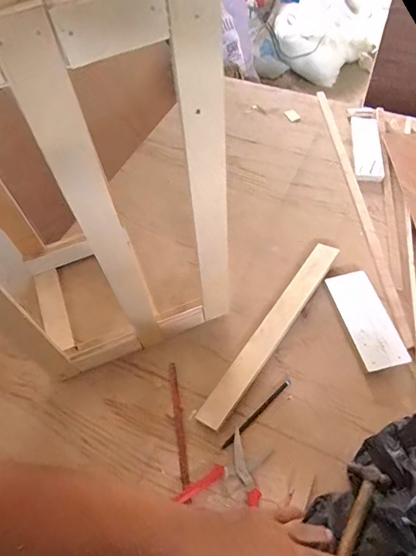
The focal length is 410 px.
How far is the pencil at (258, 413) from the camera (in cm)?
71.5
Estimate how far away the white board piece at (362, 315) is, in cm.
78.1
